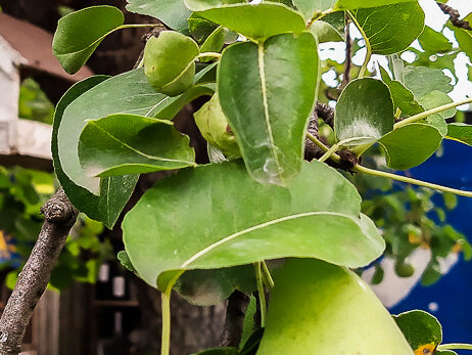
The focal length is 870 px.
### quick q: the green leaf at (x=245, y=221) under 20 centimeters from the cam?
no

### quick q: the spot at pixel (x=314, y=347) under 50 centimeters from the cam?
yes

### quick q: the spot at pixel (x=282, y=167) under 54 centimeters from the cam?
yes

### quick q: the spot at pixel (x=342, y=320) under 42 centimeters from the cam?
yes

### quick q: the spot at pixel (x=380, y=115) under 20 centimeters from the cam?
no

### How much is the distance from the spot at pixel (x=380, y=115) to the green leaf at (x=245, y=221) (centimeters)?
~8.0 centimeters

